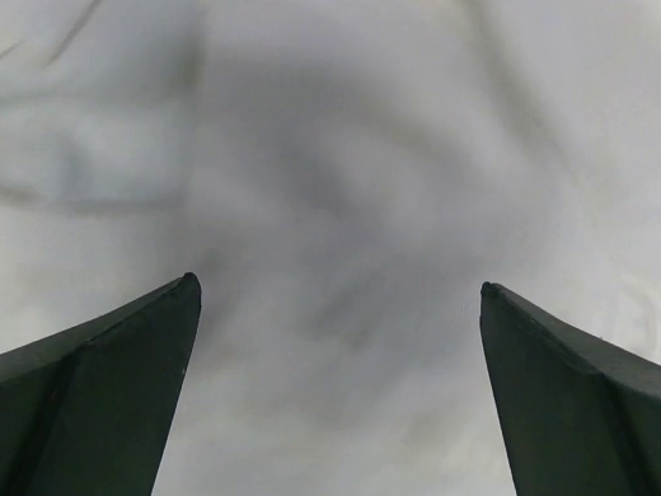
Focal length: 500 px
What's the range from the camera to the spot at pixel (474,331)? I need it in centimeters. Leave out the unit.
20.7

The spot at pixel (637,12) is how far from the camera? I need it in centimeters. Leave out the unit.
16.6

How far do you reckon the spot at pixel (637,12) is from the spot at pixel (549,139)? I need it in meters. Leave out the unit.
0.053

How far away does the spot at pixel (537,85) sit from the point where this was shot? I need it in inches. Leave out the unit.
6.7

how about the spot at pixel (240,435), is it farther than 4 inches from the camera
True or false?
True.

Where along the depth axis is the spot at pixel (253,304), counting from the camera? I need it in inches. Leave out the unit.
7.2

